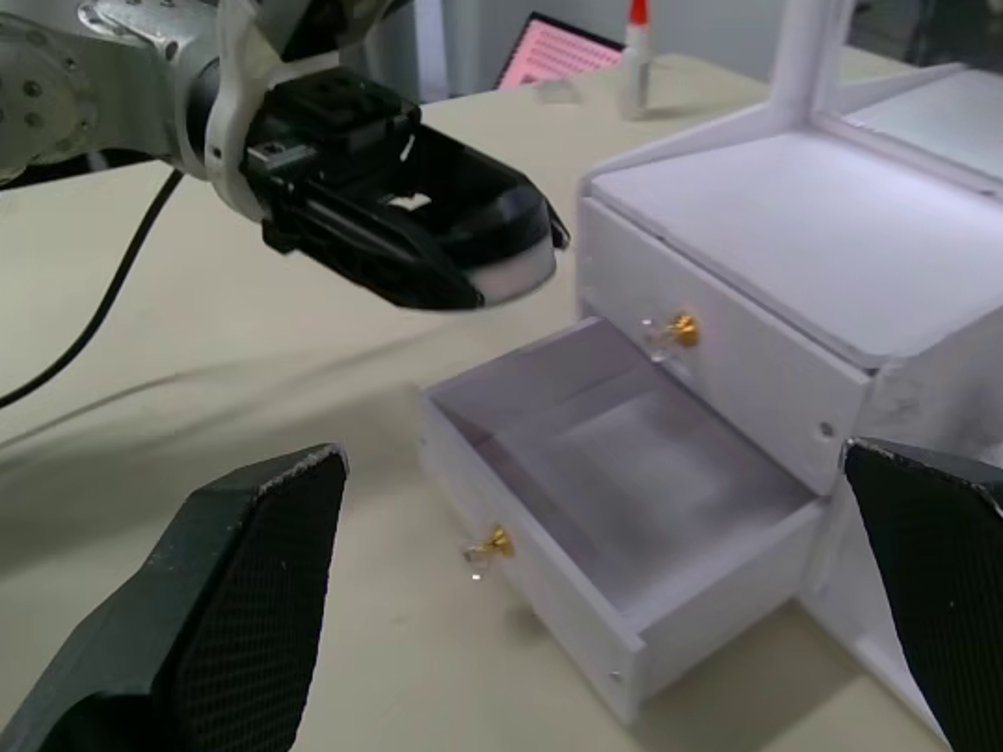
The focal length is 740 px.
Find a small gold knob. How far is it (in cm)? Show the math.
Location: (497, 546)
Opposite edges: (470, 567), (508, 538)
Size in pixels = sqrt((508 - 470)^2 + (567 - 538)^2) = 48 px
Physical size ≈ 1.8 cm
Depth = focal length * physical size / size in pixels = 740 * 1.8 / 48 = 27.8 cm
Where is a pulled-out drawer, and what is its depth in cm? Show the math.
Location: (654, 535)
Opposite edges: (500, 359), (739, 632)
Size in pixels = sqrt((739 - 500)^2 + (632 - 359)^2) = 363 px
Physical size ≈ 14.8 cm
Depth = focal length * physical size / size in pixels = 740 * 14.8 / 363 = 30.2 cm
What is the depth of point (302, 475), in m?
0.087
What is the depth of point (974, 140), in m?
0.318
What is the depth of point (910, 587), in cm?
8.6
